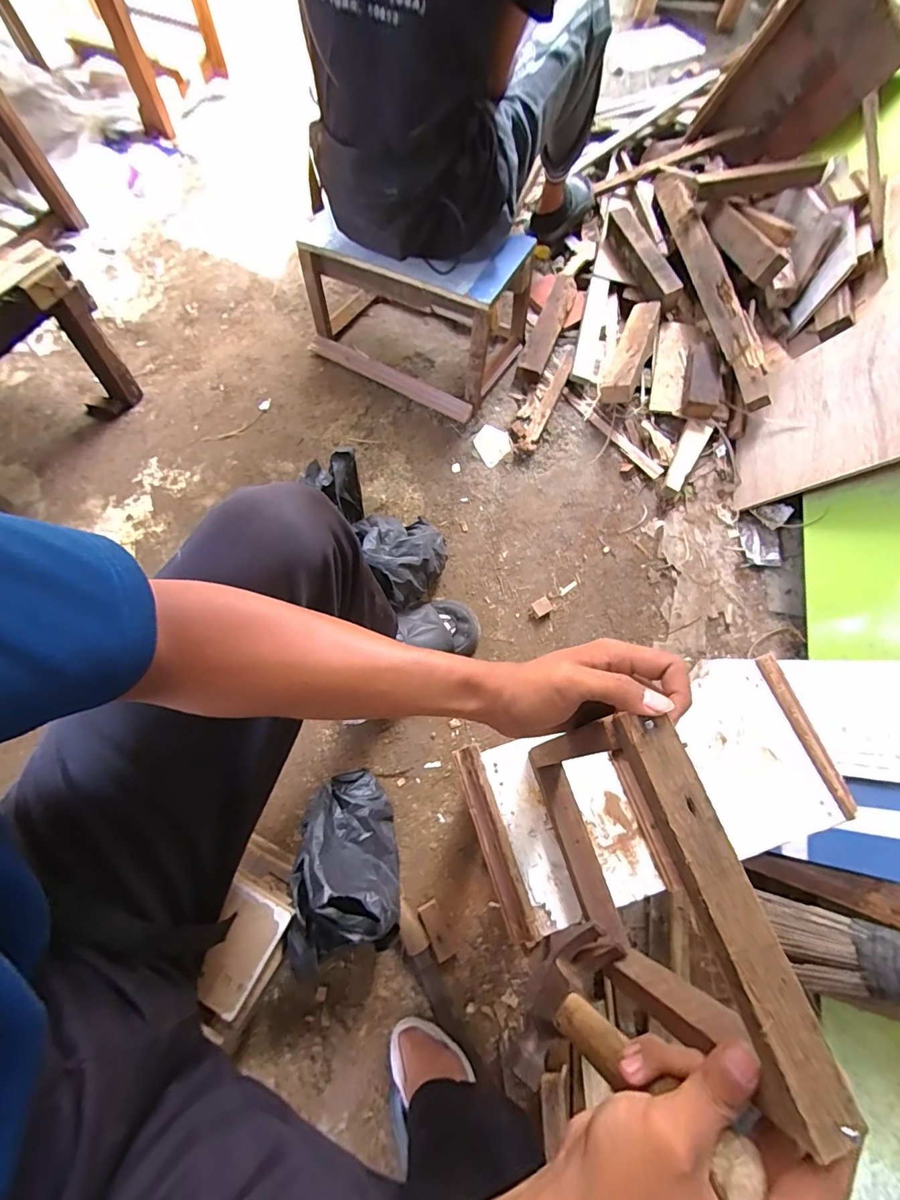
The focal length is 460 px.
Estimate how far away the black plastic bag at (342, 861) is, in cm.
65.3
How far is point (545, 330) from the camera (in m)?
1.088
